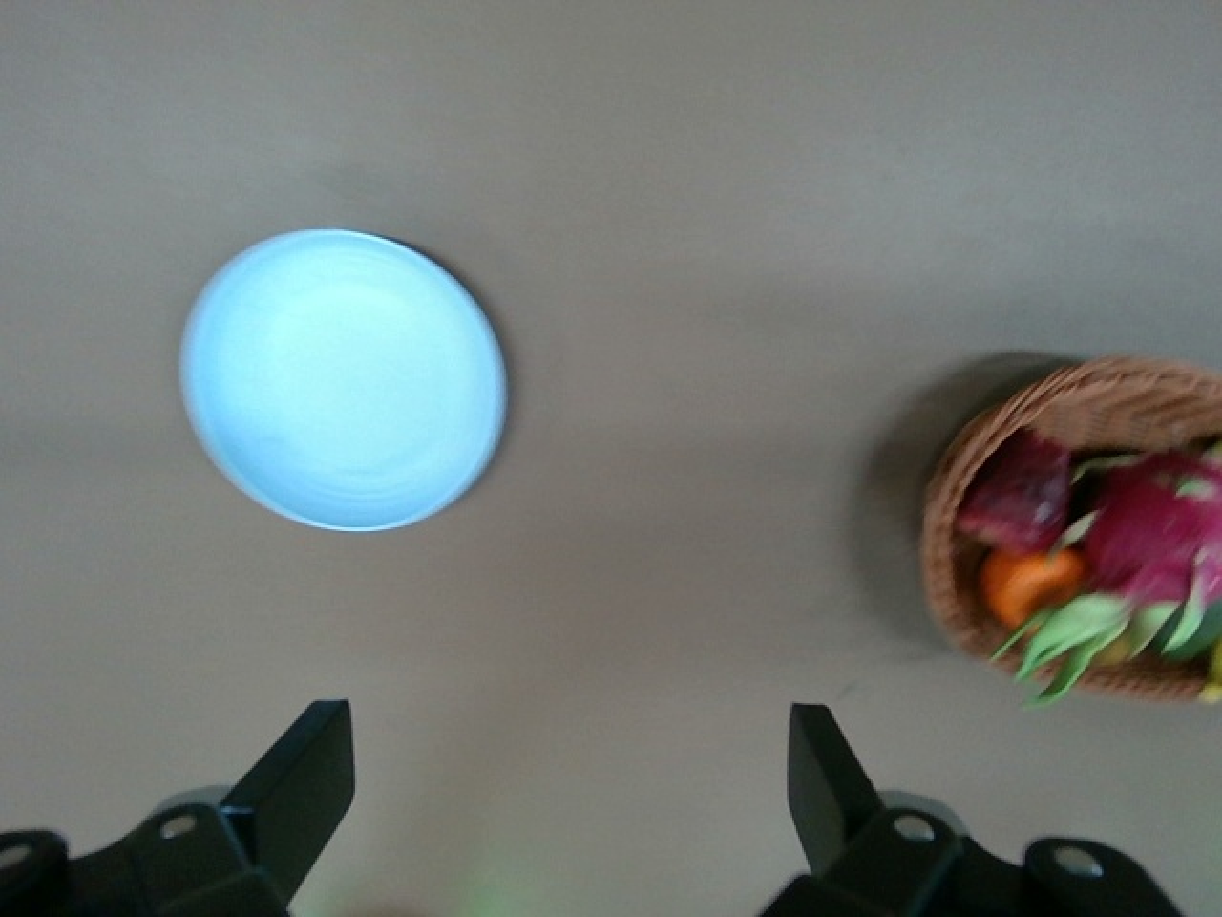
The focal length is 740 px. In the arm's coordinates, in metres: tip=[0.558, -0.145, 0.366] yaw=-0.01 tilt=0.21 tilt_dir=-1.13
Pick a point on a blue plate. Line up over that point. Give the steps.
Blue plate: pixel (346, 367)
Going straight down, the gripper lands at: (553, 414)
Gap right in the picture ≈ -0.136 m
Gap up in the picture ≈ 0.039 m
Picture right, in the arm's axes = (cos(yaw), sin(yaw)) = (cos(-0.01), sin(-0.01)) = (1.000, -0.010)
Picture up, in the arm's axes = (-sin(yaw), cos(yaw)) = (0.010, 1.000)
Move = gap right * picture right + gap up * picture up = -0.136 * (1.000, -0.010) + 0.039 * (0.010, 1.000) = (-0.136, 0.040) m
Target = tip + move = (0.558, -0.145) + (-0.136, 0.040) = (0.422, -0.105) m
Distance to move = sqrt((-0.136)^2 + 0.040^2) = 0.142 m
Lined up already (within 0.02 m)? 0.142 >= 0.02, so no
